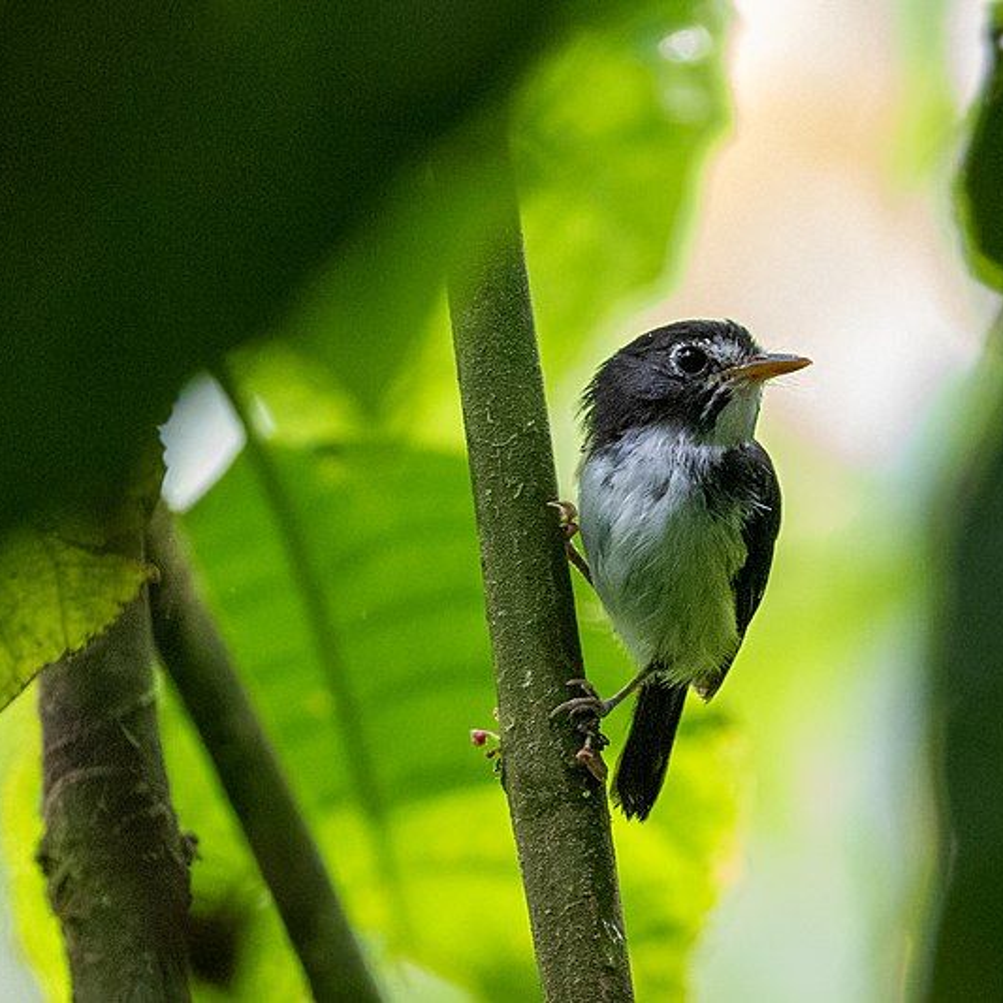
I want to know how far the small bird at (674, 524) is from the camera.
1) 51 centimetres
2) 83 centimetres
1)
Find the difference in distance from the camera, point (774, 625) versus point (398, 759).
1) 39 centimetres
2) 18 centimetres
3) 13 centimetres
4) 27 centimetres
3)
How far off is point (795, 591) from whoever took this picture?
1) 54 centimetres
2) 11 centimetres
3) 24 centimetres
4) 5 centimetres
1)
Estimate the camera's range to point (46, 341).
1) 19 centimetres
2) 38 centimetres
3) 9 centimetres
1)
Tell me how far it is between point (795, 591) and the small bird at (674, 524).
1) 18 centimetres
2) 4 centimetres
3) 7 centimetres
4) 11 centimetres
2)
